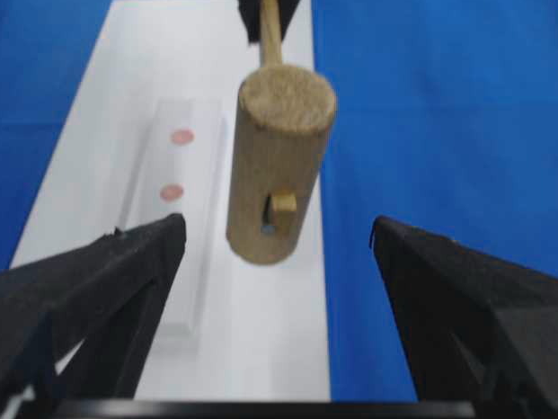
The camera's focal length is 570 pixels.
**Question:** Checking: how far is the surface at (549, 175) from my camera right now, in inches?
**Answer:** I'd say 17.7 in.

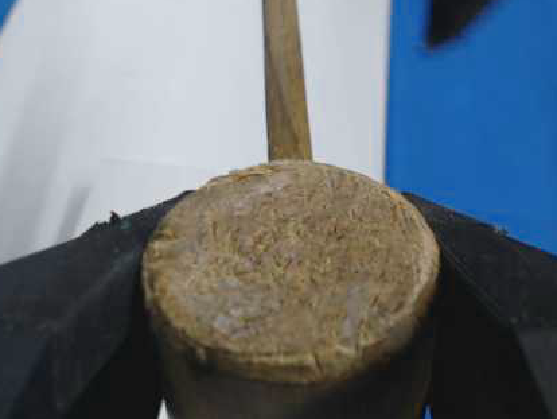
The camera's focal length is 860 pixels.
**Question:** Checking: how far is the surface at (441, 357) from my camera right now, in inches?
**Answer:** I'd say 5.1 in.

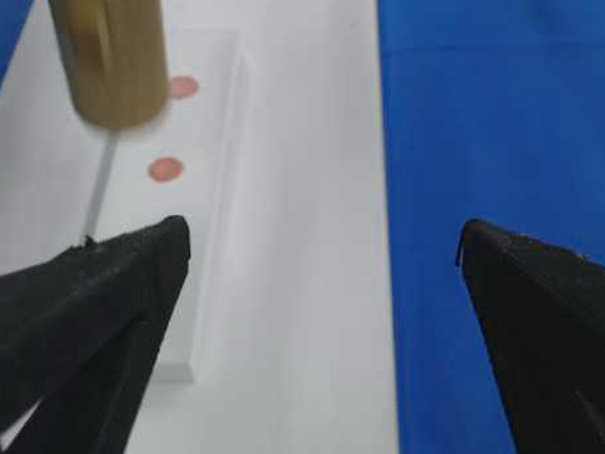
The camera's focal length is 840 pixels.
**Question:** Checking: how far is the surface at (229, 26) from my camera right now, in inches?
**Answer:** I'd say 20.5 in.

